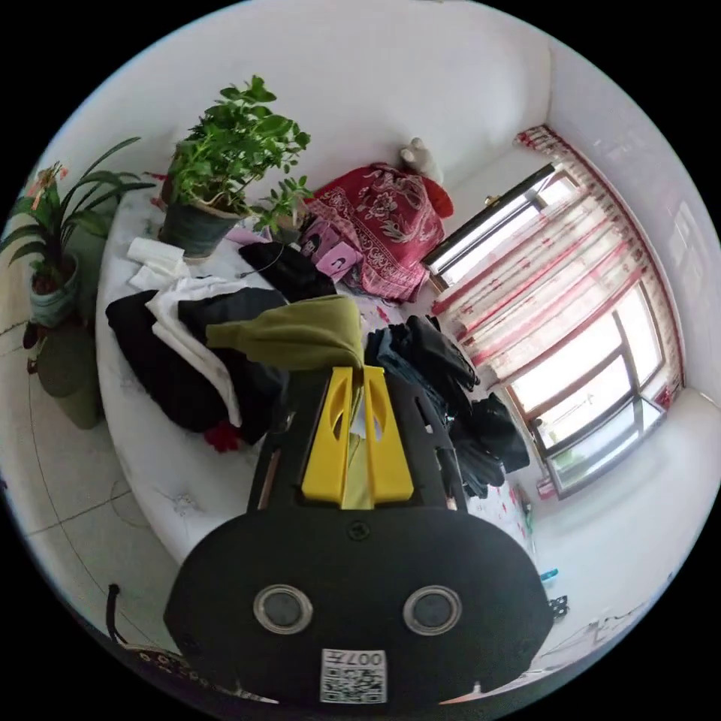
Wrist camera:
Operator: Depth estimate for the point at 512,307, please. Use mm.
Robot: 1780
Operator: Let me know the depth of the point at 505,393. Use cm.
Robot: 208.9
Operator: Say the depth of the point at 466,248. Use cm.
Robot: 214.8
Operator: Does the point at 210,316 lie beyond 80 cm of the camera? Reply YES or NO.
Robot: NO
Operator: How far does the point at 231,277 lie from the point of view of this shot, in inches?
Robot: 24.1
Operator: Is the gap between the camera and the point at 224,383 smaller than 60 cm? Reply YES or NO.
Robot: YES
